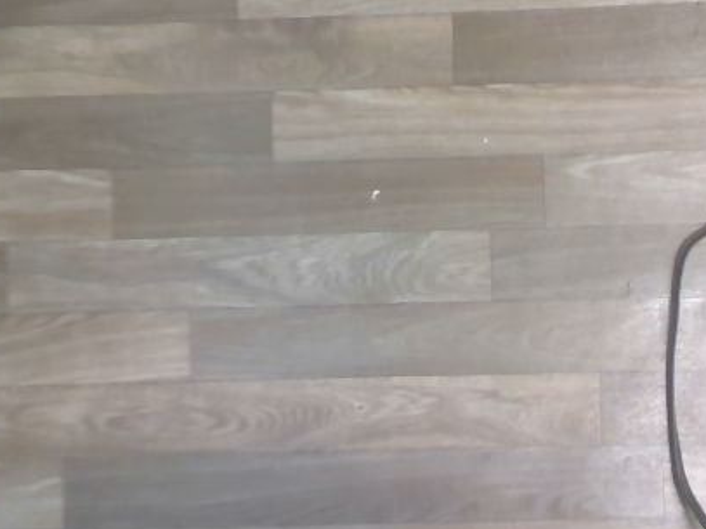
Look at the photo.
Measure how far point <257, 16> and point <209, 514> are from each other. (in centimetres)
45.2 cm.

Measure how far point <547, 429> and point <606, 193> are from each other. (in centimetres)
21.8 cm.

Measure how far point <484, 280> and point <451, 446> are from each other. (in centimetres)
15.2 cm.

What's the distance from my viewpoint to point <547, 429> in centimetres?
94.4 cm.

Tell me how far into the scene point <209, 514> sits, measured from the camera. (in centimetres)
97.2 cm.

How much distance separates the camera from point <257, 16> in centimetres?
94.6 cm.

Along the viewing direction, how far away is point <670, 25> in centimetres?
91.7 cm.

